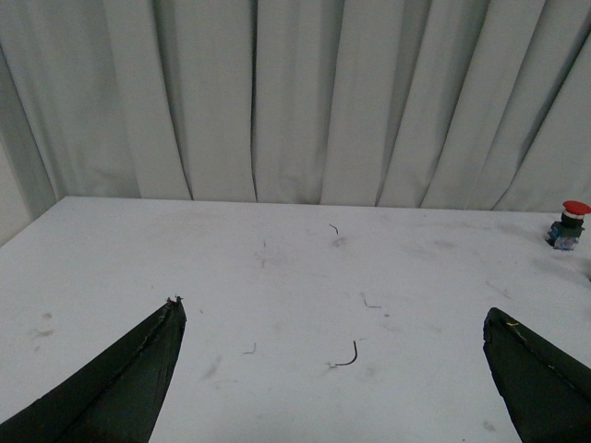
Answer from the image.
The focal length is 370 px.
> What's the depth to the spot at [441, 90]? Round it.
57 cm
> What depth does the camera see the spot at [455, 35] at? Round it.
53 cm
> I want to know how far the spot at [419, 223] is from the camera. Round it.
66 cm
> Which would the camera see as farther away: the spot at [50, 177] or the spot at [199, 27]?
the spot at [50, 177]
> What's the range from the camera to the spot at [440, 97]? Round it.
58 cm
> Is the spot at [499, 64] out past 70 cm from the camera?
no
